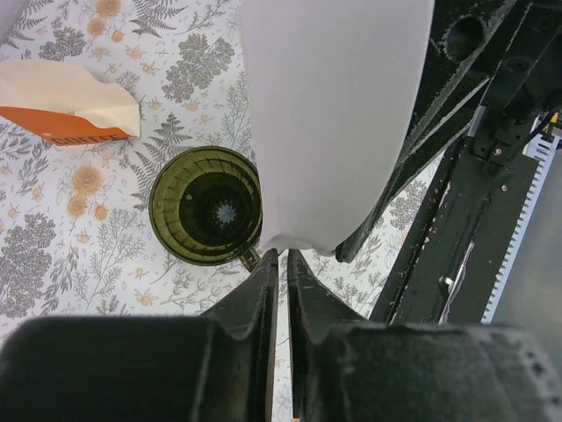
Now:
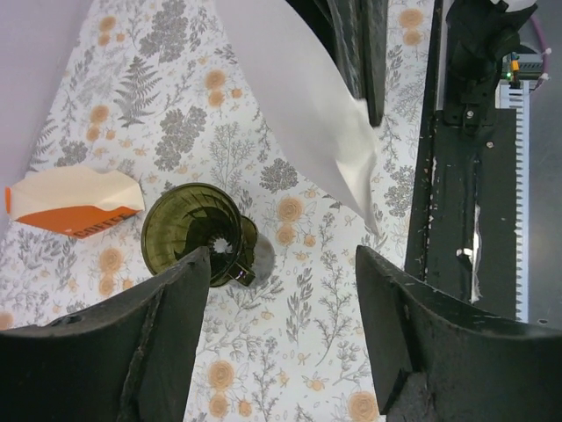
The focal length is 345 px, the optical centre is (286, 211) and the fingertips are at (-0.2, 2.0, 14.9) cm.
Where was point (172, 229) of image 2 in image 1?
[183, 186]
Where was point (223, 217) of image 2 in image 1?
[242, 190]
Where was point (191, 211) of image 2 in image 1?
[209, 173]
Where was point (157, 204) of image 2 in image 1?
[176, 157]
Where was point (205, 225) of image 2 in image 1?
[217, 189]
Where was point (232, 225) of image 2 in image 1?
[249, 199]
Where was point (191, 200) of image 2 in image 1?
[215, 164]
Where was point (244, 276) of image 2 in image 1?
[251, 261]
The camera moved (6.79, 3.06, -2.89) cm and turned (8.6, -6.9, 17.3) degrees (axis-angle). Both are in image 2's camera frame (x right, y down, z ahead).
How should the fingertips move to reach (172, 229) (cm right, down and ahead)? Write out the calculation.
In image 1: (183, 186)
Lens distortion: small
Corrected for the turn = (183, 186) rotated by (-8.6, 6.9, -17.3) degrees = (231, 262)
Parallax in x = 231 − 172 = 59 px
Pixels from centre = 231 − 286 = -55 px
Depth = (focal length × move right − pixels from centre × move ahead) / parallax = (345 × 6.79 − (-55) × (-2.89)) / 59 = (2342.55 − 158.95) / 59 = 2183.6 / 59 = 37.0 cm
Right of the camera = (x − centre x) × depth / focal length = (172 − 286) × 37.0 / 345 = -12.2 cm
Down from the camera = (y − centre y) × depth / focal length = (229 − 211) × 37.0 / 345 = 1.9 cm
From the fingertips = (right, down, depth) − fingertips = (-12.2, 1.9, 37.0) − (-0.2, 2.0, 14.9) = (-12.0, -0.1, 22.1) cm
Would closing now pinch that exact spot? no
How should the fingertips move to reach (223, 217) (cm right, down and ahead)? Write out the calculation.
In image 1: (242, 190)
Lens distortion: small
Corrected for the turn = (242, 190) rotated by (-8.6, 6.9, -17.3) degrees = (287, 249)
Parallax in x = 287 − 223 = 64 px
Pixels from centre = 287 − 286 = 1 px
Depth = (focal length × move right − pixels from centre × move ahead) / parallax = (345 × 6.79 − 1 × (-2.89)) / 64 = (2342.55 − (-2.89)) / 64 = 2345.44 / 64 = 36.6 cm
Right of the camera = (x − centre x) × depth / focal length = (223 − 286) × 36.6 / 345 = -6.7 cm
Down from the camera = (y − centre y) × depth / focal length = (217 − 211) × 36.6 / 345 = 0.6 cm
From the fingertips = (right, down, depth) − fingertips = (-6.7, 0.6, 36.6) − (-0.2, 2.0, 14.9) = (-6.5, -1.4, 21.7) cm
Would closing now pinch that exact spot? no
